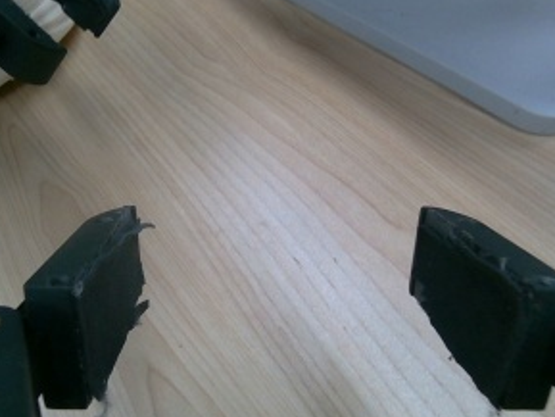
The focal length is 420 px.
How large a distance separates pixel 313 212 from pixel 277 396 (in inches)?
3.38

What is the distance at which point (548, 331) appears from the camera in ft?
0.23

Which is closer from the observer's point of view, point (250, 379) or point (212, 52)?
point (250, 379)

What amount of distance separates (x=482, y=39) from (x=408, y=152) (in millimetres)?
85

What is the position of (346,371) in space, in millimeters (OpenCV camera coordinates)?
(27, 66, 170)

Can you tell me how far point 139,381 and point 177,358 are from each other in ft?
0.06

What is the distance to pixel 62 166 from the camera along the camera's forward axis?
9.21 inches

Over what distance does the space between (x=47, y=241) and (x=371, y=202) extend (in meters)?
0.17

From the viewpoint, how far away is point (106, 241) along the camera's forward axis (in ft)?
0.26

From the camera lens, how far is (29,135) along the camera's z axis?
24.8cm

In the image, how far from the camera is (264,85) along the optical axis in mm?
253

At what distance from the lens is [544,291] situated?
68mm

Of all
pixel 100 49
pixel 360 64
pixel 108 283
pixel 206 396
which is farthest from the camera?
pixel 100 49

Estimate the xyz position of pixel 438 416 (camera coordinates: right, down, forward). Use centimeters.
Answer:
(6.0, 7.8, 16.1)

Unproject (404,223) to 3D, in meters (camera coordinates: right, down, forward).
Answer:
(0.059, 0.007, 0.201)

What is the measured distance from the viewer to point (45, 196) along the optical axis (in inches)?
8.82

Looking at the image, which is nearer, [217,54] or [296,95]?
[296,95]

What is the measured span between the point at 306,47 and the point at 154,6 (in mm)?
124

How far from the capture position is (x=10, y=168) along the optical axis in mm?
236

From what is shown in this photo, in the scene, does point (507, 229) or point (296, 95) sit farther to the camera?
point (296, 95)

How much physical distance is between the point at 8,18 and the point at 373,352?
186 mm

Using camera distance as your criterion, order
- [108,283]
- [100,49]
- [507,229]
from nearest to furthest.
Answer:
[108,283]
[507,229]
[100,49]

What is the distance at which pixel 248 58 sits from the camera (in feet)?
0.87
